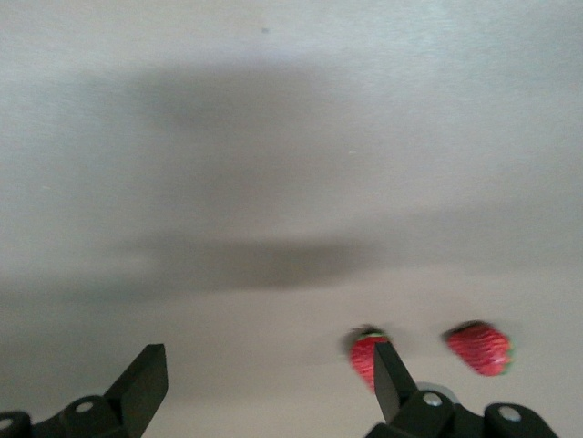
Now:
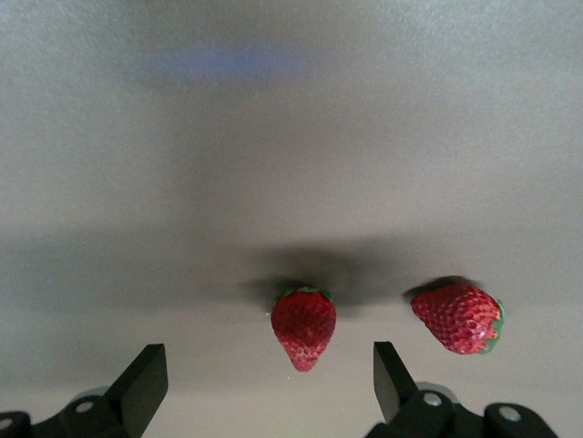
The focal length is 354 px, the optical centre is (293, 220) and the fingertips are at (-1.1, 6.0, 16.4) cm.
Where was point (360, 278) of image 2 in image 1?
[409, 326]
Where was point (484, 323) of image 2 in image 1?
[499, 352]
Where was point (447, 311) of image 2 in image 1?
[472, 345]
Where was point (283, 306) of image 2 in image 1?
[358, 348]
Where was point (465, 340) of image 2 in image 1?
[487, 366]
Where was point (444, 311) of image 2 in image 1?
[470, 346]
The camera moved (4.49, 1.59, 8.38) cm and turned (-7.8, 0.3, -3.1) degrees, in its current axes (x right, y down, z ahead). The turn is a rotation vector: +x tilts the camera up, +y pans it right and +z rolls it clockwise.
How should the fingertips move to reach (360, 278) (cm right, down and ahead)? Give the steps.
Same point in image 1: (409, 326)
Lens distortion: small
Corrected for the turn = (409, 326) rotated by (7.8, -0.3, 3.1) degrees = (399, 281)
Shift in x = 399 - 360 = 39 px
Pixels from centre = 399 - 293 = 106 px
Depth = (focal length · move right - pixels from centre · move ahead) / shift = (354 · 4.49 - 106 · 8.38) / 39 = (1589.46 - 888.28) / 39 = 701.18 / 39 = 18.0 cm
Right of the camera = (x - centre x) · depth / focal length = (360 - 293) · 18.0 / 354 = 3.4 cm
Down from the camera = (y - centre y) · depth / focal length = (278 - 220) · 18.0 / 354 = 2.9 cm
From the fingertips = (right, down, depth) - fingertips = (3.4, 2.9, 18.0) - (-1.1, 6.0, 16.4) = (4.5, -3.1, 1.6) cm
Between the fingers? no
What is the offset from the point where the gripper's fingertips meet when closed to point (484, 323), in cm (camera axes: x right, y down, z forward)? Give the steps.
Same point in image 1: (499, 352)
Lens distortion: small, but the shift is too small to rely on once the turn is undone
Estimated depth ≈ 15.0 cm
Right of the camera = (x - centre x) · depth / focal length = (484 - 293) · 15.0 / 354 = 8.1 cm
Down from the camera = (y - centre y) · depth / focal length = (323 - 220) · 15.0 / 354 = 4.4 cm
From the fingertips = (right, down, depth) - fingertips = (8.1, 4.4, 15.0) - (-1.1, 6.0, 16.4) = (9.2, -1.6, -1.4) cm
Between the fingers? no
